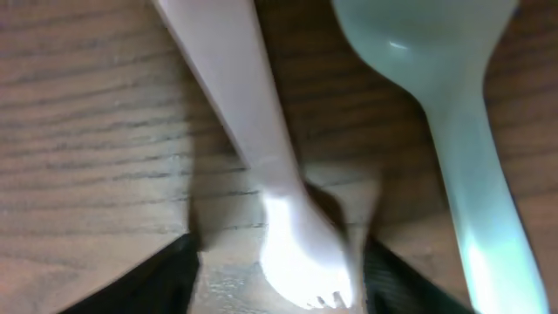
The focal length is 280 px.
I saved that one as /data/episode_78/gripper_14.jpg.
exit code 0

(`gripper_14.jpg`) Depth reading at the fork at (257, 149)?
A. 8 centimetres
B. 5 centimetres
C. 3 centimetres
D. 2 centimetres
A.
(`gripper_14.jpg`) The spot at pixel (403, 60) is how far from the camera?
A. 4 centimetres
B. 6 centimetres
B.
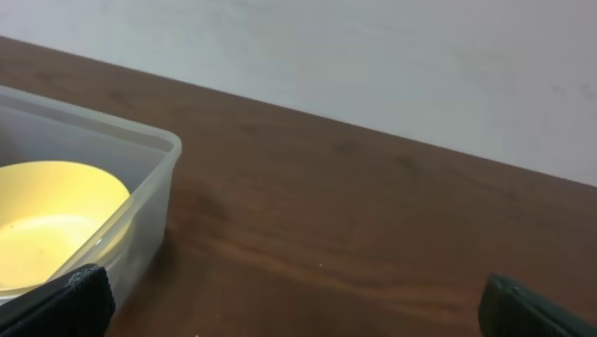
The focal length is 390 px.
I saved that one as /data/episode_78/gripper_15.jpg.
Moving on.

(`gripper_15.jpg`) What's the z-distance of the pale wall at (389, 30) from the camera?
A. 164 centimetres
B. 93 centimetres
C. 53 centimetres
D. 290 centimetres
C.
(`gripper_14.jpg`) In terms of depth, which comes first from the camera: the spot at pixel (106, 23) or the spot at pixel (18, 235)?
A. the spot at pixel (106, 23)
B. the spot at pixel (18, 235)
A.
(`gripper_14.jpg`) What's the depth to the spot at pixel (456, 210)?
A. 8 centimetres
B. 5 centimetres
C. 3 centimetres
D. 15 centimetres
A.
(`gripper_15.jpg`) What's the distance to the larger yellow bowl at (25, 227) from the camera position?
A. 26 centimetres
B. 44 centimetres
A.
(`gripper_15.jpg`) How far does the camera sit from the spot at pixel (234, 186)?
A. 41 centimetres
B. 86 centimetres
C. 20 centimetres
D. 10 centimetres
A.
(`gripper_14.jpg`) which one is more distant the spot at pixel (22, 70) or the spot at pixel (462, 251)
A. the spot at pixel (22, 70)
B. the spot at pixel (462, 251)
B.
